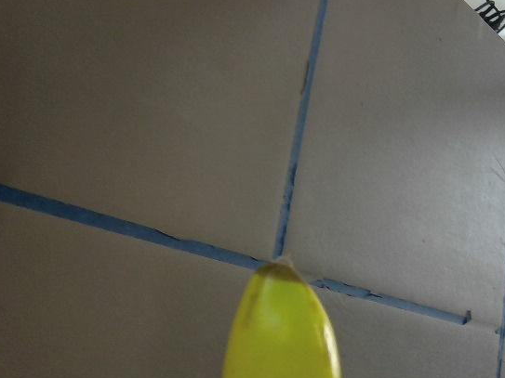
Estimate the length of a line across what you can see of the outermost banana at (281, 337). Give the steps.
Physical size ≈ 4.4 cm
Opposite edges: (230, 337), (334, 337)
Size in pixels = 334 − 230 = 104 px
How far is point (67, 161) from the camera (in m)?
0.291
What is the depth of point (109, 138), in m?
0.307
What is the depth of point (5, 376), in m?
0.265
